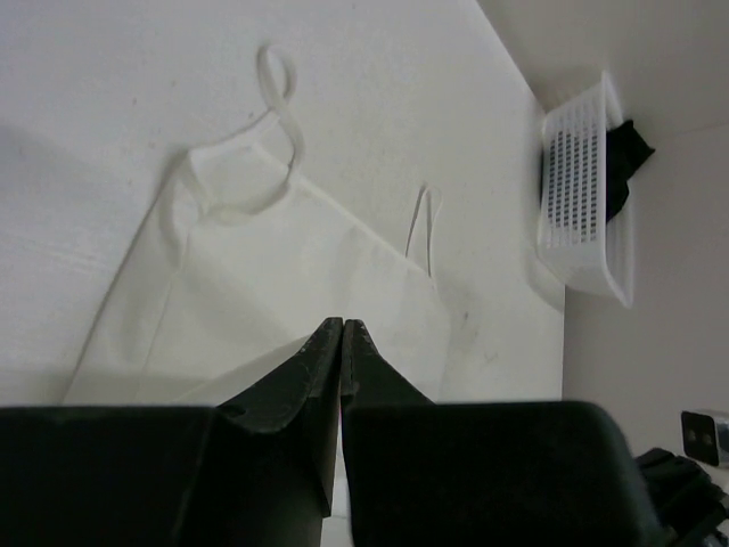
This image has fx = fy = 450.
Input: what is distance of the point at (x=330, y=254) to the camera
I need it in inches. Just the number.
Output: 13.9
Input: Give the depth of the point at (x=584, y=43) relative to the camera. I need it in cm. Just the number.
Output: 66.7
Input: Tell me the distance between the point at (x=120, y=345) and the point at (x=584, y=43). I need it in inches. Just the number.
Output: 29.6
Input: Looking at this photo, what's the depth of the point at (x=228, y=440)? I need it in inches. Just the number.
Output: 1.5
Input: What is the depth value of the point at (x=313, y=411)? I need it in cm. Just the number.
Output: 7.6
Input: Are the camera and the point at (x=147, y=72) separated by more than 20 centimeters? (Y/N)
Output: Y
